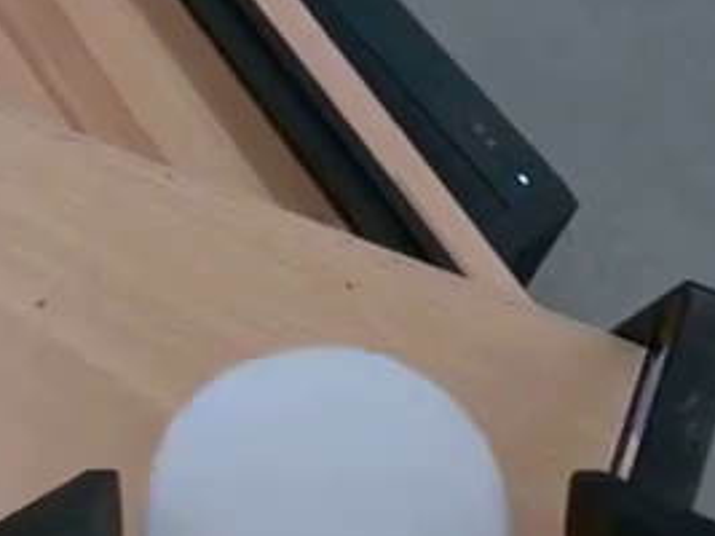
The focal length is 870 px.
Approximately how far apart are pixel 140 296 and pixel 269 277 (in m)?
0.027

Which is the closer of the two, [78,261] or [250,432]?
[250,432]

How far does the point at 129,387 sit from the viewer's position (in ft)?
0.561

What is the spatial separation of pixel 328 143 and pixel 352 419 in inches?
9.62

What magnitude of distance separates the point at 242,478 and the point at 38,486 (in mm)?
79

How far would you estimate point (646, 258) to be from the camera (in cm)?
127.1

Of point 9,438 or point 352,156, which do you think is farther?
point 352,156

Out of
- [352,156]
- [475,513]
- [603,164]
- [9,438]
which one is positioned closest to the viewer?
[475,513]

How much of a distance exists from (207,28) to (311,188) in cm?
8.1

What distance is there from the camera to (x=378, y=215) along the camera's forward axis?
13.27 inches

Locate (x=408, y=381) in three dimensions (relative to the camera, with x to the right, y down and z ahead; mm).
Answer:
(6, 14, 110)

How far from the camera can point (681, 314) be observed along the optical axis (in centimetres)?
15.3

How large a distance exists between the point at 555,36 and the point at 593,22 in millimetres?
63

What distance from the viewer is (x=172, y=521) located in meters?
0.102

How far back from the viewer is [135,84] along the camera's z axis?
1.157ft

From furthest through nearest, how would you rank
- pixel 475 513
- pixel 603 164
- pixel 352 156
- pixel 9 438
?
pixel 603 164 → pixel 352 156 → pixel 9 438 → pixel 475 513

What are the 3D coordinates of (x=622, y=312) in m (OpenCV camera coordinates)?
(0.363, 0.064, 1.243)

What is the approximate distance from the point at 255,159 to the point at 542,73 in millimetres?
1070

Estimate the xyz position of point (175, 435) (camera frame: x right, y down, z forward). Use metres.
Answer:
(-0.023, 0.021, 0.105)

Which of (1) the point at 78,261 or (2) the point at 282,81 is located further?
(2) the point at 282,81

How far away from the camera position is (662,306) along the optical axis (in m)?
0.163

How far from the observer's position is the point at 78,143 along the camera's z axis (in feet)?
0.610

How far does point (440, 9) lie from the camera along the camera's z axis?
1.364m
